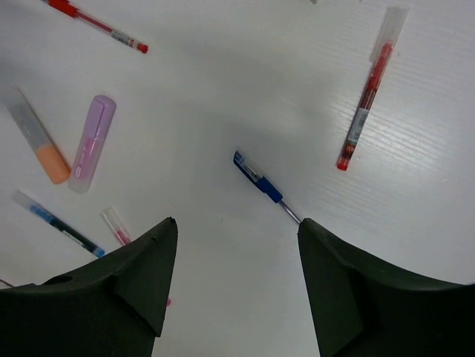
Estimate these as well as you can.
Query: If a person described the red pen seen at (396, 15) as being to the left of the blue pen seen at (260, 180) here, did they make an error?
A) no B) yes
Result: B) yes
Query: What sign is the red pen seen at (396, 15)'s horizontal offset from centre if leftward counts as positive, positive or negative?
A) positive B) negative
Result: B) negative
